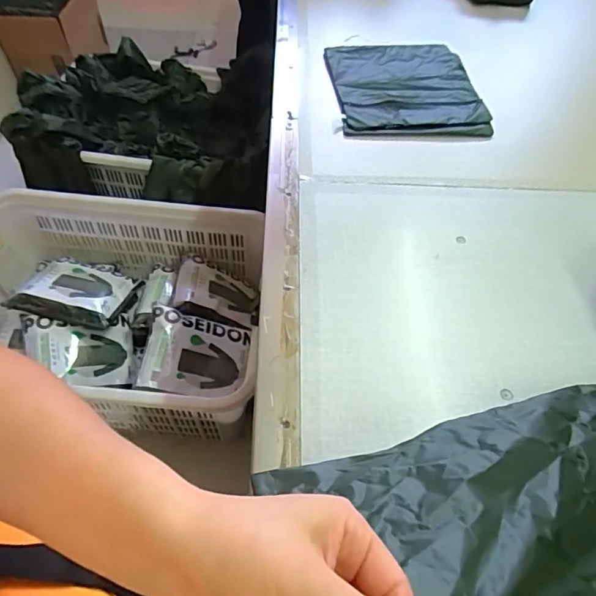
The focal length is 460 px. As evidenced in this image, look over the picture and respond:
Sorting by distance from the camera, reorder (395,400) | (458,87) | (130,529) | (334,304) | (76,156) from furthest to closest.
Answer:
(76,156)
(458,87)
(334,304)
(395,400)
(130,529)

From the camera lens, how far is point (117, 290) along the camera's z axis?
1245 mm

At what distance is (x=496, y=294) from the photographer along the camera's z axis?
627mm

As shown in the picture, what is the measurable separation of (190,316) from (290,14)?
767mm

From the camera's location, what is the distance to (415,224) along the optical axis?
68.2cm

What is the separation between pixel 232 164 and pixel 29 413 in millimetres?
1165

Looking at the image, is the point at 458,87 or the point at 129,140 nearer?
the point at 458,87

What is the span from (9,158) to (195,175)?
981 mm

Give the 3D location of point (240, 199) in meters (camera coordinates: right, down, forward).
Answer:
(-0.158, -0.271, 1.275)

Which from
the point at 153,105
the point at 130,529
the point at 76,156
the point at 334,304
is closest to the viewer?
the point at 130,529

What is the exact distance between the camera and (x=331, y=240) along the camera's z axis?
65.9 centimetres

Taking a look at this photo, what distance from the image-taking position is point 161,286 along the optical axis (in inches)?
54.06

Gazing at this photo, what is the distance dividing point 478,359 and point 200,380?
2.382 ft

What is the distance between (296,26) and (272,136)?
1.363 feet

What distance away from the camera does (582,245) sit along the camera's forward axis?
681 mm

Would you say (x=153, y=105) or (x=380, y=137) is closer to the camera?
(x=380, y=137)

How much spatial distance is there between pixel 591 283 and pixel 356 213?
1.116ft

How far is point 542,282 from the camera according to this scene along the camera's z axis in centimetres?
64.2

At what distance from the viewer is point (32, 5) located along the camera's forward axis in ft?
6.00

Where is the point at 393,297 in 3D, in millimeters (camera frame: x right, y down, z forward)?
(125, -1, 605)

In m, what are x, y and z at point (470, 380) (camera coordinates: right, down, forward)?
(0.202, 0.096, 0.541)

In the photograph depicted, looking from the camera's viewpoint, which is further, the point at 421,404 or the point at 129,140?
the point at 129,140

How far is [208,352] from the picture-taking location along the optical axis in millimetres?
1139
